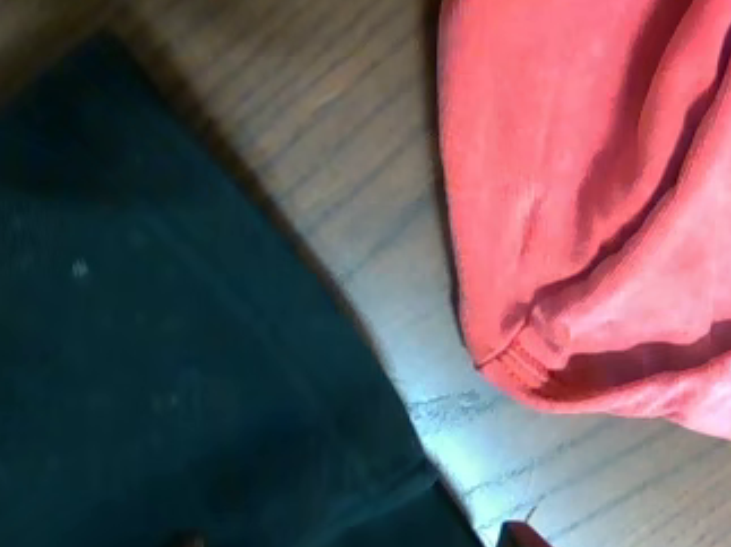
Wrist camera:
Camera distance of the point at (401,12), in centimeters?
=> It's about 16.1 cm away.
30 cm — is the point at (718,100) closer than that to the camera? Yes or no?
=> Yes.
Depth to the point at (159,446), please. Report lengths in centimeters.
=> Around 17.6 cm.
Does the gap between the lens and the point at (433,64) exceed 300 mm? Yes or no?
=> No.
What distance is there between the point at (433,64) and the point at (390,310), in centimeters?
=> About 5.8 cm, straight-line.
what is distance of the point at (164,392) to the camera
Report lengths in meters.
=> The depth is 0.173 m.
